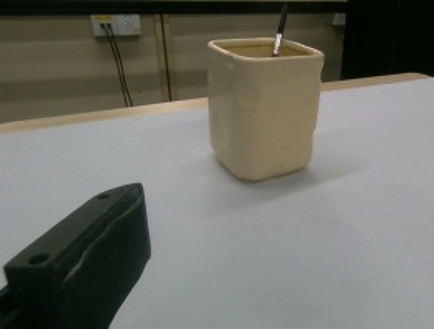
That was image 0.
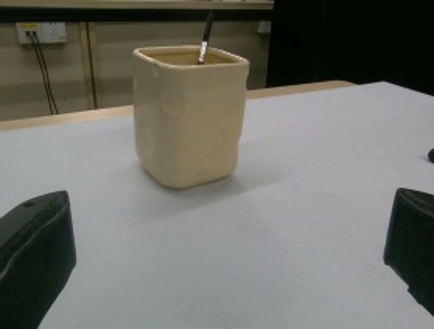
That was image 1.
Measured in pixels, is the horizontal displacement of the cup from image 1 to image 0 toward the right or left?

right

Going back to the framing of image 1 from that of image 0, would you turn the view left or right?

right

